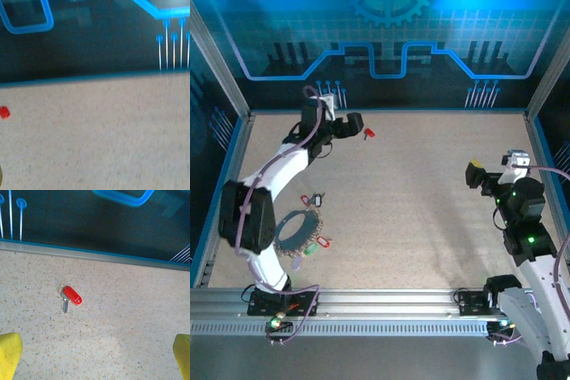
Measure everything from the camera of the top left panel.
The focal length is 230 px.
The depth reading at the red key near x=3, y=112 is 594 millimeters.
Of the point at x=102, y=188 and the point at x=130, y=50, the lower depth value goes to the point at x=102, y=188.
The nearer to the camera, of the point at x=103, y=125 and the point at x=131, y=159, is the point at x=131, y=159.
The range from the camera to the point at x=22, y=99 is 632 millimeters.
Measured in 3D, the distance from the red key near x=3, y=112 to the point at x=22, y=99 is 61 millimeters.
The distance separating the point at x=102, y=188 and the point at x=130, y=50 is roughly 357 millimeters.
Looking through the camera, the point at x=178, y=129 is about 453 millimeters away.
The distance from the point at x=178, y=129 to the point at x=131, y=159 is 114 millimeters.
